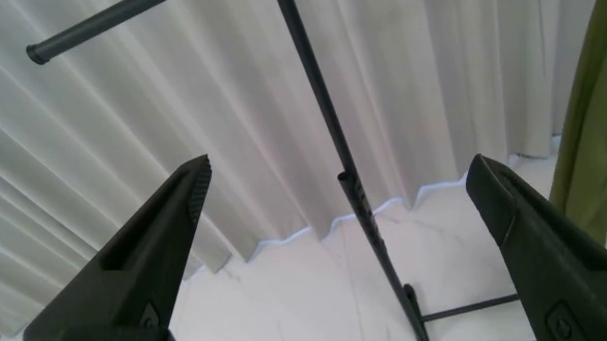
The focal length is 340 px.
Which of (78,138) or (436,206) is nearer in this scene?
(78,138)

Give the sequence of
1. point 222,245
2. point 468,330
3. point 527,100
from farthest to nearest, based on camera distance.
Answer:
point 222,245 > point 527,100 > point 468,330

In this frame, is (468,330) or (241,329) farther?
(241,329)

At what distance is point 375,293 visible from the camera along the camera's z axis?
46.89 inches

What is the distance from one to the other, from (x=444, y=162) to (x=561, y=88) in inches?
18.84

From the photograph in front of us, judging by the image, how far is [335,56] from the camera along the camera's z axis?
3.575ft

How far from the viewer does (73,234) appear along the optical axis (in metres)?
1.313

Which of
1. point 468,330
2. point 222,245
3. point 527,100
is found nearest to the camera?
point 468,330

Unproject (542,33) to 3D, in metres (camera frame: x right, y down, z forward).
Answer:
(0.770, -0.442, 1.056)

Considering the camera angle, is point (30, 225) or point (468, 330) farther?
point (30, 225)

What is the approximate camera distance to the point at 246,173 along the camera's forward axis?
130.3cm

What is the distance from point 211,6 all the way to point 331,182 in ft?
2.541

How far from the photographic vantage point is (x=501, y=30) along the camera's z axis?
1056mm

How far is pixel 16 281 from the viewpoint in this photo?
4.943 ft

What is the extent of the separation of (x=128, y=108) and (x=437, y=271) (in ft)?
3.900

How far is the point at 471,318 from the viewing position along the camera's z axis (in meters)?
1.025

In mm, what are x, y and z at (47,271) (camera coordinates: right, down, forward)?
(-1112, 438, 1462)

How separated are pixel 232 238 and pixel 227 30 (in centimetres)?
83.3

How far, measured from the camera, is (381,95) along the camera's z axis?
115.8 cm

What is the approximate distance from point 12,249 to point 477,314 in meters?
1.767

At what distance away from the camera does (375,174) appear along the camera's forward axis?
1384 mm

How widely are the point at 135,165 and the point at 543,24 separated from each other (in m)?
1.442

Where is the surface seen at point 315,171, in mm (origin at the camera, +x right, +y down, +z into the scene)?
(52, 6, 1366)
